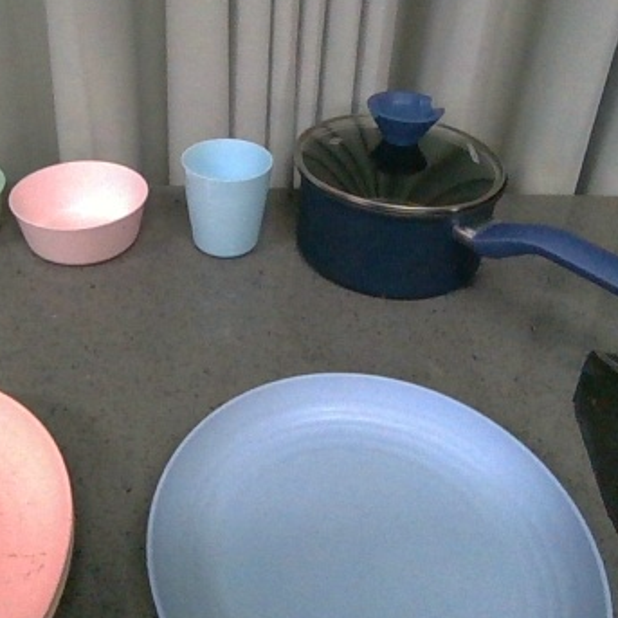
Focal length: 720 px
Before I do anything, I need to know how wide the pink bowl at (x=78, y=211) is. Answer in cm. Approximately 11.0 centimeters.
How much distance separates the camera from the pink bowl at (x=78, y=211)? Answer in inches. Around 26.1 inches.
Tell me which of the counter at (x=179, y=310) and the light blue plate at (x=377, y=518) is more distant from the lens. The counter is farther.
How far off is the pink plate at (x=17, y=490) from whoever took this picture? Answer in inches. Estimated at 15.2 inches.
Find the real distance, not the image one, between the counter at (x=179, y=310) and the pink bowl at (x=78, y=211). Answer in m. It's about 0.165 meters.
